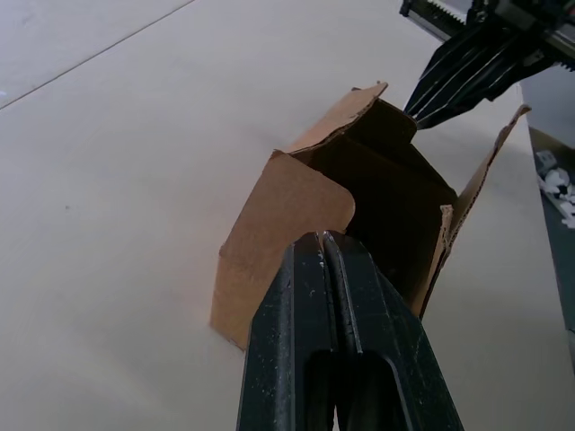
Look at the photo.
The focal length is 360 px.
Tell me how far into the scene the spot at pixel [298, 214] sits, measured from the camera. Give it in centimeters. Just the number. 11.1
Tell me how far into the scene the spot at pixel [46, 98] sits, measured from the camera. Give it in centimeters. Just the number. 22.3
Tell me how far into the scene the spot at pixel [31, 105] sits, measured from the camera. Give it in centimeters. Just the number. 21.7
